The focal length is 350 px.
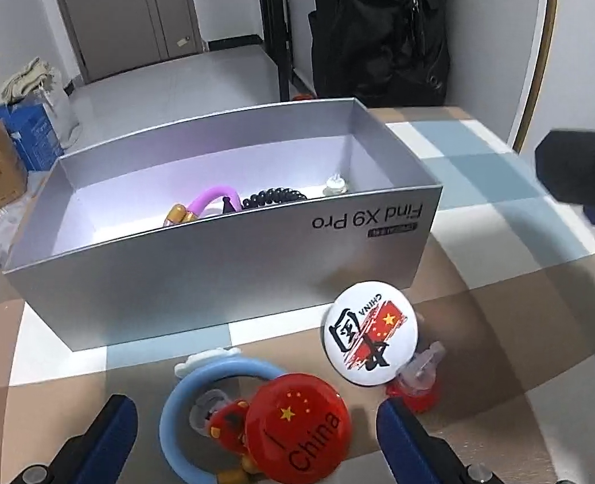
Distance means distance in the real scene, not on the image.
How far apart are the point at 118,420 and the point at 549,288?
0.741 feet

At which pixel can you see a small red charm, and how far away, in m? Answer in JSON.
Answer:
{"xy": [417, 385], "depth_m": 0.123}

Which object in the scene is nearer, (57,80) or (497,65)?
(497,65)

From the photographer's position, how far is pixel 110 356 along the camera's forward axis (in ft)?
0.478

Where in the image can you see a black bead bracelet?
[273,197]

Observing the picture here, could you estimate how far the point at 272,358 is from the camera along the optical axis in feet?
0.484

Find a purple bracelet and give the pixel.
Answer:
(213, 197)

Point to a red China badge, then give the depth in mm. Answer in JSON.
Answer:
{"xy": [302, 437], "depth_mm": 110}

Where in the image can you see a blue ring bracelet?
(179, 440)

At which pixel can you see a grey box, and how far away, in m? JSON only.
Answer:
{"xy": [153, 287], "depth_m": 0.132}

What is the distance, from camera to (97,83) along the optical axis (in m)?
1.929

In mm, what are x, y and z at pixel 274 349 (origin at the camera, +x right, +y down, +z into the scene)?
(-10, 47, 151)

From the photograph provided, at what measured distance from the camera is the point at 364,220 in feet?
0.446

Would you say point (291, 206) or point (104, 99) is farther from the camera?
point (104, 99)

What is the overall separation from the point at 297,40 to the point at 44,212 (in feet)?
4.465

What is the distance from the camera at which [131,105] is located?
1503 millimetres

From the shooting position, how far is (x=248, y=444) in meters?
0.104

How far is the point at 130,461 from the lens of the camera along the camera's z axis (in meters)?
0.110

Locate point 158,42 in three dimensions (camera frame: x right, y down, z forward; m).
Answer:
(-0.851, -1.382, 1.972)

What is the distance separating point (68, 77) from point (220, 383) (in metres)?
2.571

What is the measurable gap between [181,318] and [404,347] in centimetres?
9.7

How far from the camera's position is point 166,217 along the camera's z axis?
196mm

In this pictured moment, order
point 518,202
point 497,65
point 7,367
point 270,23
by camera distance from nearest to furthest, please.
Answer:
point 7,367 < point 518,202 < point 497,65 < point 270,23
